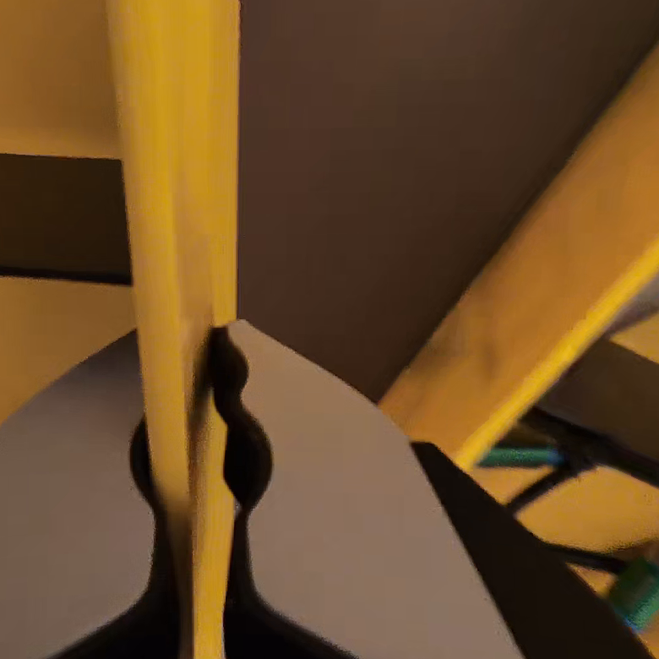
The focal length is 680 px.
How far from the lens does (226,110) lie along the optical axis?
0.133 meters

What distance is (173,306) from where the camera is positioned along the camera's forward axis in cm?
8.7

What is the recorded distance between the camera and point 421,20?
0.738ft

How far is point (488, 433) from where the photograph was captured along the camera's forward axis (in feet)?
0.580

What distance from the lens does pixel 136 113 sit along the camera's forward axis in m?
0.073

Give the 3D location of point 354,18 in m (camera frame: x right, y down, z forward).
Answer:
(0.005, -0.098, 0.224)

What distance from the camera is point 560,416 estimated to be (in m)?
0.209

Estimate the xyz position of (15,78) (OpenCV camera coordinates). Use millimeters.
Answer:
(-73, -58, 149)

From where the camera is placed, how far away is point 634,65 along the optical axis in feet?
0.759

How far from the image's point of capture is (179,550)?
0.327 feet

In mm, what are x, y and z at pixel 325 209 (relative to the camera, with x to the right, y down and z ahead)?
(-4, -44, 255)

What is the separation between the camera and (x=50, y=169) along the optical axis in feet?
0.468
